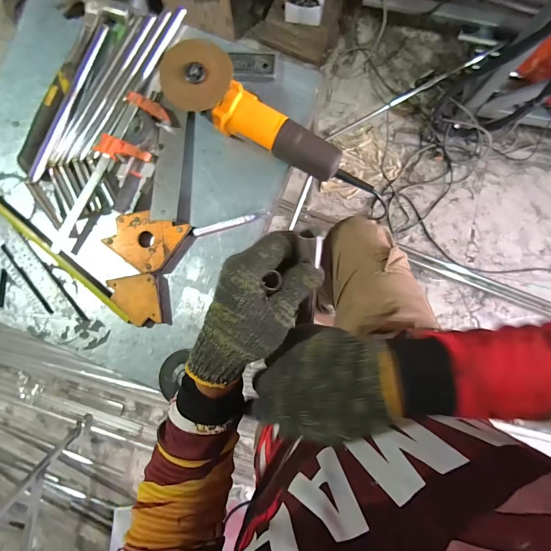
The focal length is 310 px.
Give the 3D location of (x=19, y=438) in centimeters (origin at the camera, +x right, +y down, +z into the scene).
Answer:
(-108.3, 68.9, 132.1)

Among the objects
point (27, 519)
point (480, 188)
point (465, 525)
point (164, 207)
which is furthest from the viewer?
point (480, 188)

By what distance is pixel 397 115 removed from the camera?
130.6 centimetres

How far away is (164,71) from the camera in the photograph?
44.2 centimetres

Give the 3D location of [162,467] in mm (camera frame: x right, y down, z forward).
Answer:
(-109, 185, 302)

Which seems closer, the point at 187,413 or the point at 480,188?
the point at 187,413

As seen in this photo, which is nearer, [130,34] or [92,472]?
[130,34]

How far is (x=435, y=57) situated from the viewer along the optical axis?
4.296 ft

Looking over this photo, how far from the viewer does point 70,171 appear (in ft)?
1.738

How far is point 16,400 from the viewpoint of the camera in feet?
4.387

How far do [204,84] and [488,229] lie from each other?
130.4 cm

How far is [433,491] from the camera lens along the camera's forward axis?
22.0cm

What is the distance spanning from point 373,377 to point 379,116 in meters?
1.368

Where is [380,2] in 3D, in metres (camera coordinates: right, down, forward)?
(0.401, -1.040, 1.191)

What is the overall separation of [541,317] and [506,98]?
0.847m

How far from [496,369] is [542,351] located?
1.52 inches

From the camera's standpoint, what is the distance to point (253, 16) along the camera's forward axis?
4.463ft

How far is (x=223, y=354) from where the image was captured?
0.271m

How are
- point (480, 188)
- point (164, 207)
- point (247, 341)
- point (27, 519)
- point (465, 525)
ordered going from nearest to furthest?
point (465, 525) → point (247, 341) → point (164, 207) → point (27, 519) → point (480, 188)

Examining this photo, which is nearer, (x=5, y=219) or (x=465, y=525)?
(x=465, y=525)

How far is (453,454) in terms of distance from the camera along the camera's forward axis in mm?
243

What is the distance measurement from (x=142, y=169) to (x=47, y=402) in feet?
4.286

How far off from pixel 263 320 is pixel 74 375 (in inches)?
56.28
